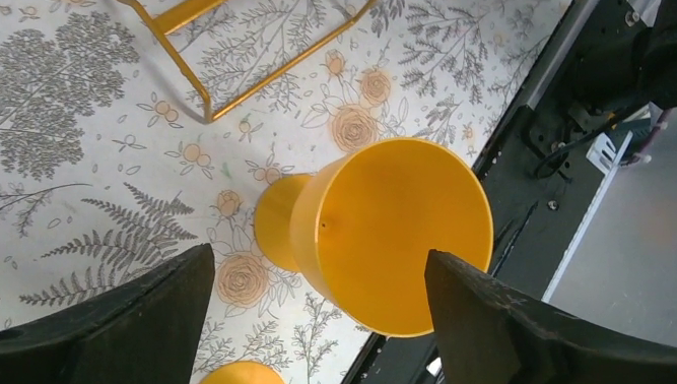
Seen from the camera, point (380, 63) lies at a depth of 368 millimetres.
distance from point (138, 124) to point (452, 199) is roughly 218 millimetres
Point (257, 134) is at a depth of 328 millimetres.
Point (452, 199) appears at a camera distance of 208 millimetres.
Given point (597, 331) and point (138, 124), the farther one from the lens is point (138, 124).
